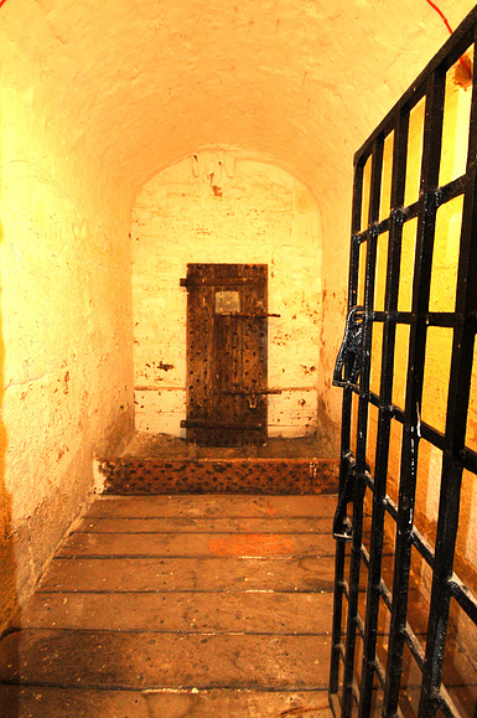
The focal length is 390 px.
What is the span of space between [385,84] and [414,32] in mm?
367

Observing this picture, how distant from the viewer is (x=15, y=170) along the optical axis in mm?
1894

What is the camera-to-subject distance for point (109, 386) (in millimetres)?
3530

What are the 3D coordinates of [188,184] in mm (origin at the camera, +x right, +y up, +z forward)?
(-535, 1892, 4192)

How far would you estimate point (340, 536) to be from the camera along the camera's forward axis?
132cm

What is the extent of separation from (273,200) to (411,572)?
3563 millimetres

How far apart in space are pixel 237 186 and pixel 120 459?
299 cm

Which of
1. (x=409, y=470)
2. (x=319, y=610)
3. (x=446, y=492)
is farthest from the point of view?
(x=319, y=610)

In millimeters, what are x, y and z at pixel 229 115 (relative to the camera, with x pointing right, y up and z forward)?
(-75, 2130, 3371)

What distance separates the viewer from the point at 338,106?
2.59 metres

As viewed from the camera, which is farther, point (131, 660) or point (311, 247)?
point (311, 247)

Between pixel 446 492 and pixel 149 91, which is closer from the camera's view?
pixel 446 492

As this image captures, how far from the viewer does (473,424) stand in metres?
1.60

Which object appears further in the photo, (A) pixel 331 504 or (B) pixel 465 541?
(A) pixel 331 504

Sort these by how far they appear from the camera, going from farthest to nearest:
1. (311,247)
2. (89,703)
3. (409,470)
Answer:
(311,247)
(89,703)
(409,470)

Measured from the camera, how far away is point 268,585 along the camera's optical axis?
2.11 m

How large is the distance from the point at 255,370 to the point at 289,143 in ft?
7.50

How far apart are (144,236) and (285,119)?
1.88 meters

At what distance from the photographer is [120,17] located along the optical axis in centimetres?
199

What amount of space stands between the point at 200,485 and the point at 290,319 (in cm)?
213

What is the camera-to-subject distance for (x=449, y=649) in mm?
1736

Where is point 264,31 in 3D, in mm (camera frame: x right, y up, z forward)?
(151, 1902, 2216)

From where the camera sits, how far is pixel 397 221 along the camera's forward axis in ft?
3.29
